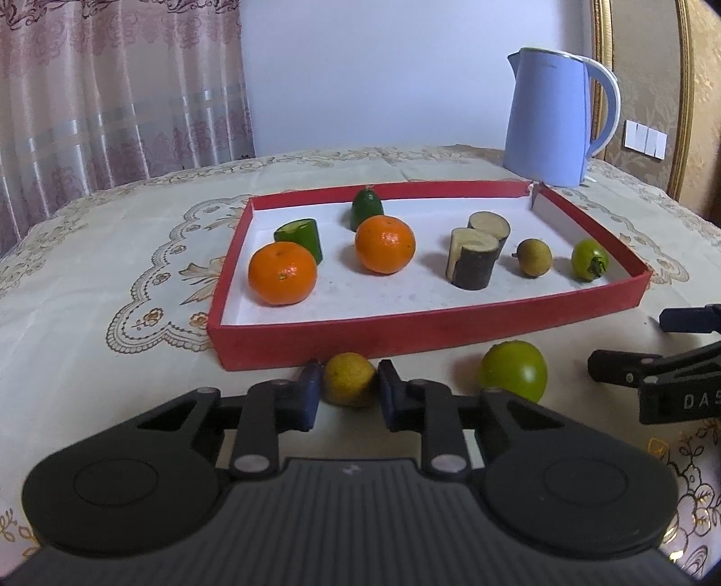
### Say the depth of the spot at pixel (434, 130). Report lengths in inches. A rough figure will do.
It's roughly 41 inches from the lens.

### Work out how far the spot at pixel (92, 302) is from the camera's viewpoint. Report lengths in inches. A rough figure will do.
The depth is 9 inches.

### How distant is the spot at pixel (434, 130) from the spot at pixel (194, 22)? Report lengths in inches. A rough figure will do.
Roughly 37 inches.

### What's the distance to the spot at pixel (161, 255) from the camera position? Report lengths in inches. A rough figure will do.
Estimated at 11 inches.

### Between the spot at pixel (166, 88) and the spot at pixel (394, 308), which is nearer the lens?
The spot at pixel (394, 308) is closest.

### Distance of the spot at pixel (171, 72) from the lens? Report lengths in inches. A rough figure will do.
31 inches from the camera.

